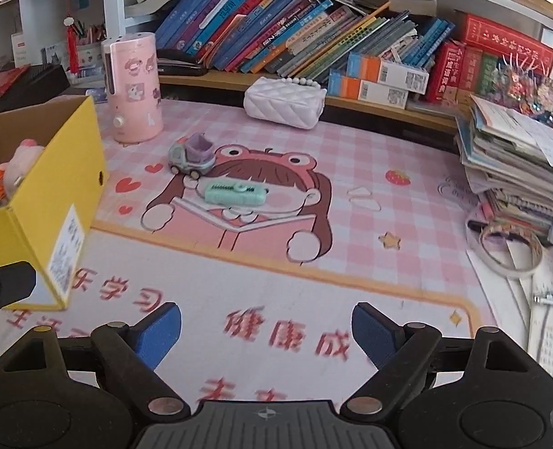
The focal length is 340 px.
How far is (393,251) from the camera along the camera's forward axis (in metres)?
0.34

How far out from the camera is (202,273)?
0.986ft

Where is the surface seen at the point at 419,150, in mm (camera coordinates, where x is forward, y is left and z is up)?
(532, -245, 127)

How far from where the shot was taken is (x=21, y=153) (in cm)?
26.9

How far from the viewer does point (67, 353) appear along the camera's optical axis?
0.07 meters

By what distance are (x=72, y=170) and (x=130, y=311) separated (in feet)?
0.49

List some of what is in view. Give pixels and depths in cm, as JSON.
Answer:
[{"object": "toy truck", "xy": [191, 154], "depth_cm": 39.8}]

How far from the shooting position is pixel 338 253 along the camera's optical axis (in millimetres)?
332

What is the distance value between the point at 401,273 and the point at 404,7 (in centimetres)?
52.3

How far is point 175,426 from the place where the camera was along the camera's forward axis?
1.92 inches

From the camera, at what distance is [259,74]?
0.65m

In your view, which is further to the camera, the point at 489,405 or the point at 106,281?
the point at 106,281

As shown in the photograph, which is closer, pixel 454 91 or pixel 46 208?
pixel 46 208

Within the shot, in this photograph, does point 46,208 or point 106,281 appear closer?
point 46,208

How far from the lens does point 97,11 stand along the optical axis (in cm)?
79.3

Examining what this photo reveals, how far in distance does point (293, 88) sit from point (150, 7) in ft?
1.17

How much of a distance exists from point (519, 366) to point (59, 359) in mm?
114

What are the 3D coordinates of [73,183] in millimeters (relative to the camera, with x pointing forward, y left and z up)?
(288, 200, 41)
